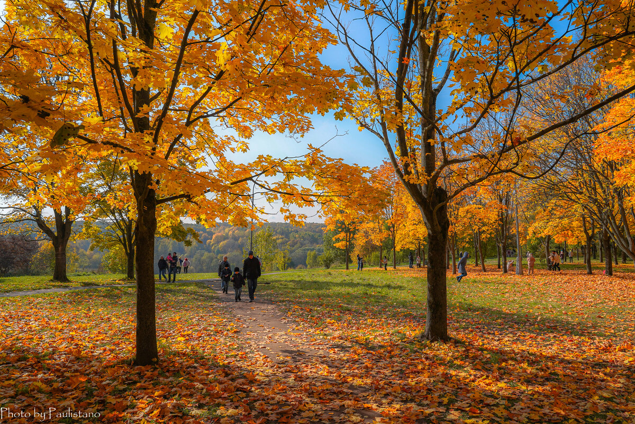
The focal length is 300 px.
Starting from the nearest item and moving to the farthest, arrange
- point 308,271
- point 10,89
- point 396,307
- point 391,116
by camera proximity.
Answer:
point 10,89 → point 391,116 → point 396,307 → point 308,271

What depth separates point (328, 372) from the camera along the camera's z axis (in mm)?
4852

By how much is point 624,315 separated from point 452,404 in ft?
28.7

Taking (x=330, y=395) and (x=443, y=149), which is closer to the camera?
(x=330, y=395)

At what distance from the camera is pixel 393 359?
546 centimetres

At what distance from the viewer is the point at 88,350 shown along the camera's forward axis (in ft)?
18.7

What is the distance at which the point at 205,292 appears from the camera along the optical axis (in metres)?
14.6

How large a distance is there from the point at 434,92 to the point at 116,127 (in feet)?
19.7

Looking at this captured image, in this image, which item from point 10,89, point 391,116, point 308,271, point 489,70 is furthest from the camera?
point 308,271

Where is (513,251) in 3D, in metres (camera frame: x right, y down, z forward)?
(38.08, 7.63, 58.72)

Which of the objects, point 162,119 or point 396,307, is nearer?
point 162,119

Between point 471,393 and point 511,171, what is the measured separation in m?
3.34

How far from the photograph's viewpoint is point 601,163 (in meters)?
11.5

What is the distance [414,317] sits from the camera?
8.66m

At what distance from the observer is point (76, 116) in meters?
3.03

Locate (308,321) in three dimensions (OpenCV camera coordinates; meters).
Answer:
(-0.25, 3.11, 8.60)

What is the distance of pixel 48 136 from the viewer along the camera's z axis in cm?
385

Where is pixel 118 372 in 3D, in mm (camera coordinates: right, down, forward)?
(-3020, 2437, 4582)

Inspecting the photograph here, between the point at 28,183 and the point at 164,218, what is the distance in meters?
2.46

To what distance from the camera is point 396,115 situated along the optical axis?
5406mm

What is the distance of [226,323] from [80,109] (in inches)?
238

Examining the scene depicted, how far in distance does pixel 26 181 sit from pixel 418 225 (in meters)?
23.1

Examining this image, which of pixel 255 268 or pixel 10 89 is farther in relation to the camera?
pixel 255 268
